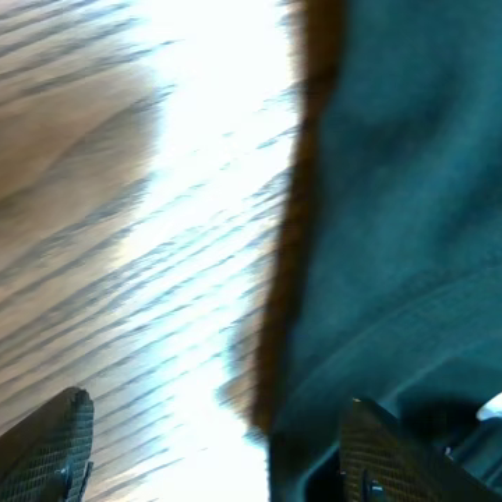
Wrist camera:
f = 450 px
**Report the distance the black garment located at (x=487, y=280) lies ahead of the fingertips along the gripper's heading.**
approximately 5.9cm

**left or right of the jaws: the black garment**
right

